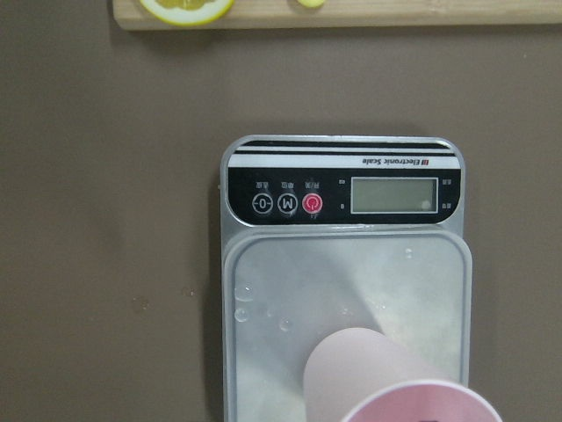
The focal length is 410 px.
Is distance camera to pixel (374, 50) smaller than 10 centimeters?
no
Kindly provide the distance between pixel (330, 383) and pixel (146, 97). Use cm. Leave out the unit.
18.6
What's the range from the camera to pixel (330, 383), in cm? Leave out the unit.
18.7
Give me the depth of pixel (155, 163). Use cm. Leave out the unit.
24.5
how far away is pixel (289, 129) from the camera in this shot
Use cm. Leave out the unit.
25.3
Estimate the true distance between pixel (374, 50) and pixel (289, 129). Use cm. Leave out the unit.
7.3
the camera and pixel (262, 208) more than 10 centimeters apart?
yes
